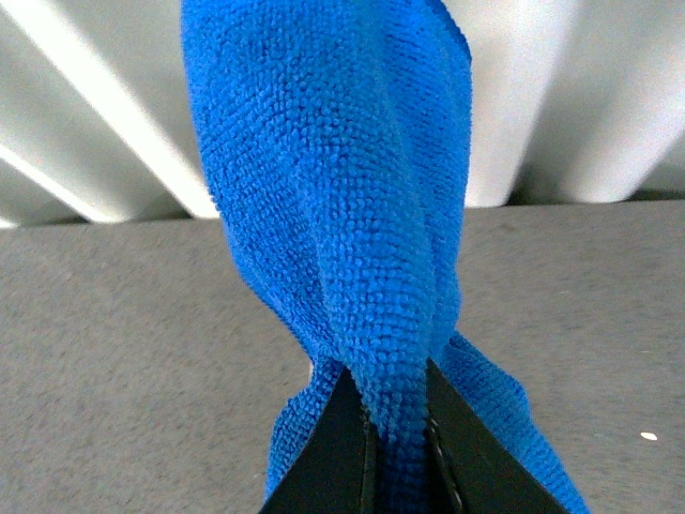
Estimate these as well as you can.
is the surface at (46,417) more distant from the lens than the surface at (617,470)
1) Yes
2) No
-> 1
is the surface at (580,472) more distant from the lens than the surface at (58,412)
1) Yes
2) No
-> 2
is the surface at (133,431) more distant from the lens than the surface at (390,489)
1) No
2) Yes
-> 2
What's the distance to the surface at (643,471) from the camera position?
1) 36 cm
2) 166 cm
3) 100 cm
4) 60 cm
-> 1
